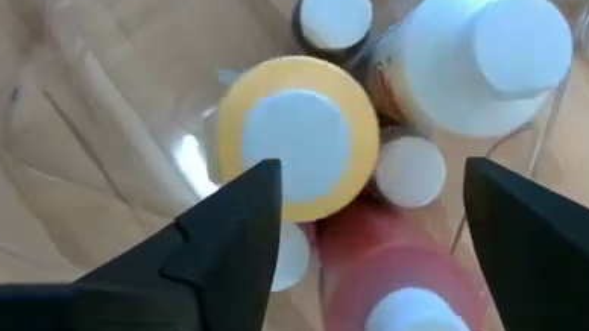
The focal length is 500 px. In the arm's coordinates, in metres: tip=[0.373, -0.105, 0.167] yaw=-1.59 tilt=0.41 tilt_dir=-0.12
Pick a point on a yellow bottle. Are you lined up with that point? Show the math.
Yellow bottle: pixel (295, 134)
Where the gripper would land: (364, 166)
Offset right in the picture ≈ -0.021 m
Offset up in the picture ≈ 0.011 m
Picture right, in the arm's axes = (cos(yaw), sin(yaw)) = (cos(-1.59), sin(-1.59)) = (-0.019, -1.000)
Picture up, in the arm's axes = (-sin(yaw), cos(yaw)) = (1.000, -0.019)
Move = offset right * picture right + offset up * picture up = -0.021 * (-0.019, -1.000) + 0.011 * (1.000, -0.019) = (0.011, 0.021) m
Target = tip + move = (0.373, -0.105) + (0.011, 0.021) = (0.384, -0.084) m
Length of the move = sqrt(0.011^2 + 0.021^2) = 0.024 m
Lined up (within 0.02 m)? 0.024 >= 0.02, so no
